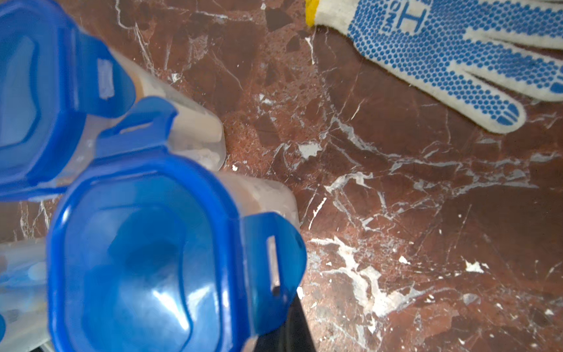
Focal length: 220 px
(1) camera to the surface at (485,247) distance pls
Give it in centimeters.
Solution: 17 cm
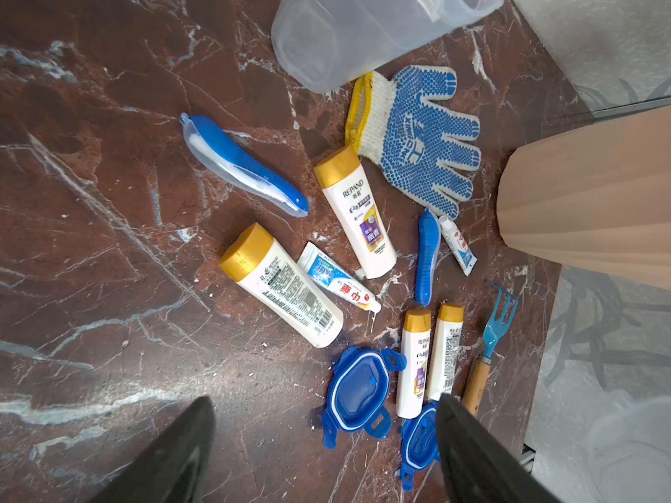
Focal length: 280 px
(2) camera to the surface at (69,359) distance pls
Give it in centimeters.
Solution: 17 cm
